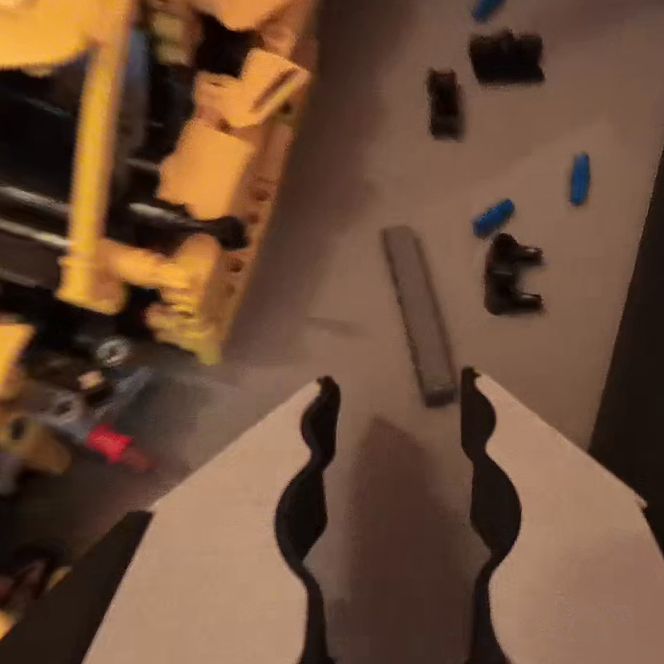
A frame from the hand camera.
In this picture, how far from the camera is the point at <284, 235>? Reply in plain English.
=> Maybe 20.2 cm.
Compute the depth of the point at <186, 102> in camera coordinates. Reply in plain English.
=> Roughly 17.4 cm from the viewpoint.
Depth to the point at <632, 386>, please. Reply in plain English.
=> Roughly 17.0 cm.
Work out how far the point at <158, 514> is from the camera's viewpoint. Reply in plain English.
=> The depth is 9.3 cm.
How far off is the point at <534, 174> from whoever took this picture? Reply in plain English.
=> Depth: 21.6 cm.
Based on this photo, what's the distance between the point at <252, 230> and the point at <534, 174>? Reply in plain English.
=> Estimated: 9.4 cm.
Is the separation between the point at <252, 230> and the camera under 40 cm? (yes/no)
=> Yes.
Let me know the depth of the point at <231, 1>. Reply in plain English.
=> 17.3 cm from the camera.
